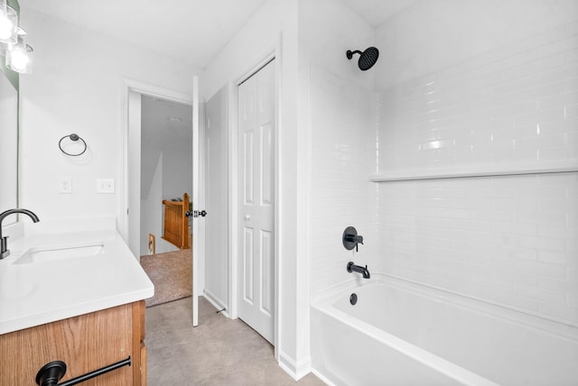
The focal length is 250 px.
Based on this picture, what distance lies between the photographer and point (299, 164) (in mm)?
1510

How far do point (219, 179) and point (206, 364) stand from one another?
1467mm

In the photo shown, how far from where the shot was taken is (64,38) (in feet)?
6.47

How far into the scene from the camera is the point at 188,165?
630 centimetres

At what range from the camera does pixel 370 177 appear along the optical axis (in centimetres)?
198

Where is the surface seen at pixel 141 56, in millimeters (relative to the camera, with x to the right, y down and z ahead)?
(-1354, -1255, 2314)

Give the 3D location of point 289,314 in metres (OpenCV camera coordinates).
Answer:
(0.00, 0.75, 1.55)

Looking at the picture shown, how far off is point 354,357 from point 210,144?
7.14 feet

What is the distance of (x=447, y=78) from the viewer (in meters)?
1.62

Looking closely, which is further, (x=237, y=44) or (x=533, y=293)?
(x=237, y=44)

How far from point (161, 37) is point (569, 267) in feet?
10.3

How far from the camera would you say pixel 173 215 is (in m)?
5.32

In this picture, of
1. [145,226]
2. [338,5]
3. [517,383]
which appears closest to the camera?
[517,383]

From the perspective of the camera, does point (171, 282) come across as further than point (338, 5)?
Yes

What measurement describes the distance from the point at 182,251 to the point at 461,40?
4.47 metres

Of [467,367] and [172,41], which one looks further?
[172,41]

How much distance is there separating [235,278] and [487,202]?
74.5 inches

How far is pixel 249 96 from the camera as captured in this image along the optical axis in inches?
82.2

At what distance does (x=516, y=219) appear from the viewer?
4.48 ft

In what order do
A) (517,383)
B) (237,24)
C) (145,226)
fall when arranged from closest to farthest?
(517,383) → (237,24) → (145,226)

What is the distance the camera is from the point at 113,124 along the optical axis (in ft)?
7.05

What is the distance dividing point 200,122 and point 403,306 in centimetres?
250

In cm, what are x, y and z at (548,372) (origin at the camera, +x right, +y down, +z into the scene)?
(119, 82, 116)
